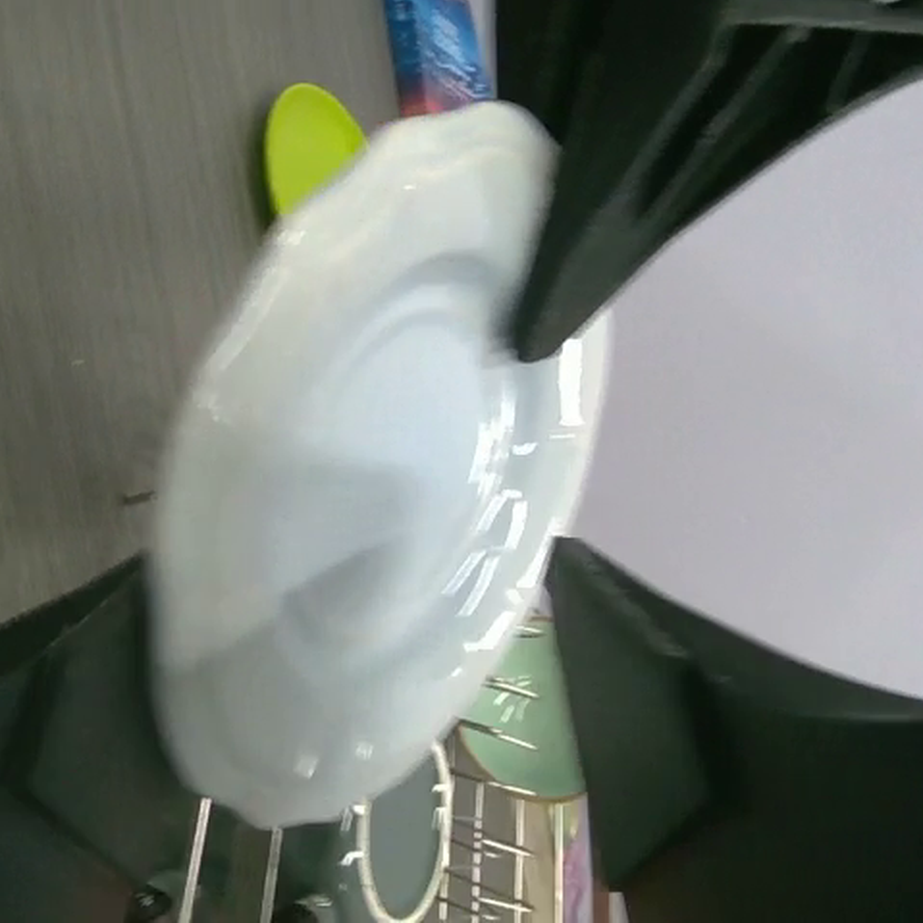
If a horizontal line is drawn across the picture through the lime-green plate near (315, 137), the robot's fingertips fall below it.
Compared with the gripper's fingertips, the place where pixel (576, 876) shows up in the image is lower.
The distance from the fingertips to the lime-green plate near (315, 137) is 40cm.
